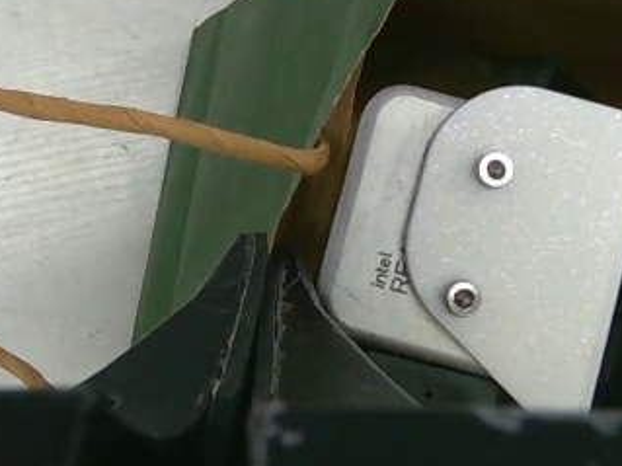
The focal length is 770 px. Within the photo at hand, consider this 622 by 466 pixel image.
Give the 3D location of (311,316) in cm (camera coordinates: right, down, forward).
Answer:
(0.0, 1.1, 10.2)

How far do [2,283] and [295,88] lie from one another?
0.827ft

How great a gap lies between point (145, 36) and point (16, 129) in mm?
79

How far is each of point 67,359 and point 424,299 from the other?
302mm

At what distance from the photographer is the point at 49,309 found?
1.227ft

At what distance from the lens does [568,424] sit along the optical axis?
0.110ft

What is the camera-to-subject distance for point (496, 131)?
11.1 centimetres

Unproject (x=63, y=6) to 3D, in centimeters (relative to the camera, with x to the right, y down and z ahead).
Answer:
(-12.4, -11.3, 37.1)

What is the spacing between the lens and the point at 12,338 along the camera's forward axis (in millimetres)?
369

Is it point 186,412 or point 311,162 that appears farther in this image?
point 311,162

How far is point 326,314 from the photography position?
10.4 centimetres

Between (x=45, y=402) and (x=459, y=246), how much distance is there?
8.5cm

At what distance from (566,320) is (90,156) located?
0.31m

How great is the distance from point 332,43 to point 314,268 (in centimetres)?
4.9

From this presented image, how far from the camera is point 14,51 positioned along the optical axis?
365 millimetres

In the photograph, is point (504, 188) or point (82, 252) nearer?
point (504, 188)

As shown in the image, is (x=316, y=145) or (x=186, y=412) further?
(x=316, y=145)

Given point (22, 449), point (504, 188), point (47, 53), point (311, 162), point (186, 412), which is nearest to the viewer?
point (22, 449)

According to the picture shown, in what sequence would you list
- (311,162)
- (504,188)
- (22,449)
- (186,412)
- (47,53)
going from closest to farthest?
(22,449), (186,412), (504,188), (311,162), (47,53)

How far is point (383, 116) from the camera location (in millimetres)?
115

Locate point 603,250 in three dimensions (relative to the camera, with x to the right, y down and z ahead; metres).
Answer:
(0.042, 0.002, 0.112)

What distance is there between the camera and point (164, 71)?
38.7cm

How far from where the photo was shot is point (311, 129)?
0.15 m
